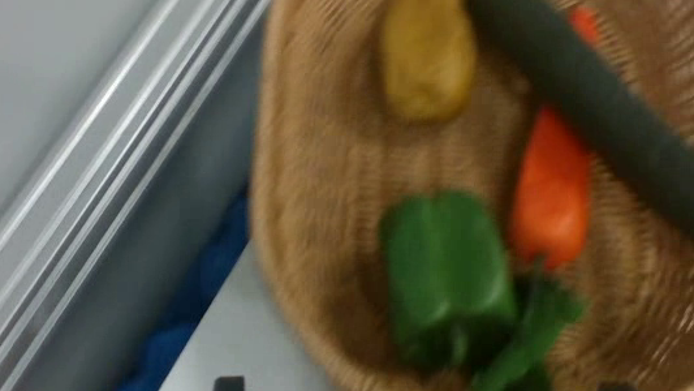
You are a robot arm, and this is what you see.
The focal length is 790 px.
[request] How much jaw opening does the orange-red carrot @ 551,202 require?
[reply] Close to 3.6 centimetres.
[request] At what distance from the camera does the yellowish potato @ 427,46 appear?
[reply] It's about 45.6 centimetres away.
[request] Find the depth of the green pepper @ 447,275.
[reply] Maybe 39.2 centimetres.
